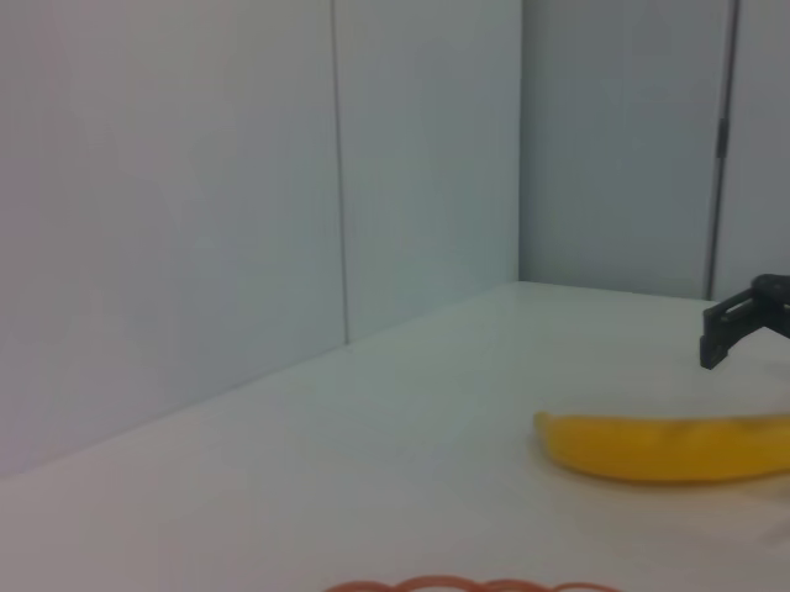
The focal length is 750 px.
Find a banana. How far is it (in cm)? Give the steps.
Position in the image: (626, 449)
Edge pixels: (661, 481), (662, 419)
Apparent size = sqrt((662 - 661)**2 + (481 - 419)**2) = 62 px
True size ~ 3.7 cm
Distance from the camera = focal length * true size / apparent size = 750 * 3.7 / 62 = 44.8 cm
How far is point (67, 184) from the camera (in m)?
0.490
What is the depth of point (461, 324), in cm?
81.6
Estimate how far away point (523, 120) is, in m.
0.959
